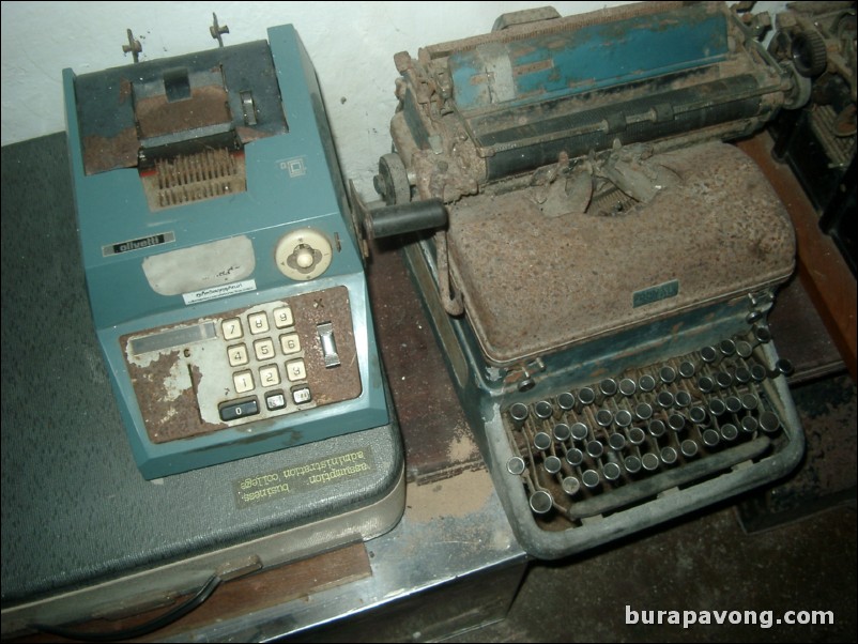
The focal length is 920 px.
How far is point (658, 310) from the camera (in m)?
0.73
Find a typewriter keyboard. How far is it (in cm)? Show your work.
Location: (644, 431)
Edges: (509, 474), (790, 369)
Apparent size = sqrt((790 - 509)**2 + (474 - 369)**2) = 300 px
Actual size ~ 25.8 cm
Depth = focal length * actual size / apparent size = 920 * 25.8 / 300 = 79.1 cm
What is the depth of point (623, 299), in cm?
72.3
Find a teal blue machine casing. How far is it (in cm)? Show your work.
Location: (220, 254)
Edges: (179, 58), (262, 453)
Apparent size = sqrt((262 - 179)**2 + (453 - 58)**2) = 404 px
Actual size ~ 29.8 cm
Depth = focal length * actual size / apparent size = 920 * 29.8 / 404 = 67.9 cm
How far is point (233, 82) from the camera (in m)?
0.70
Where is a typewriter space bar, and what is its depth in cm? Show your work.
Location: (668, 479)
Edges: (569, 516), (770, 443)
Apparent size = sqrt((770 - 569)**2 + (516 - 443)**2) = 214 px
Actual size ~ 18.0 cm
Depth = focal length * actual size / apparent size = 920 * 18.0 / 214 = 77.4 cm
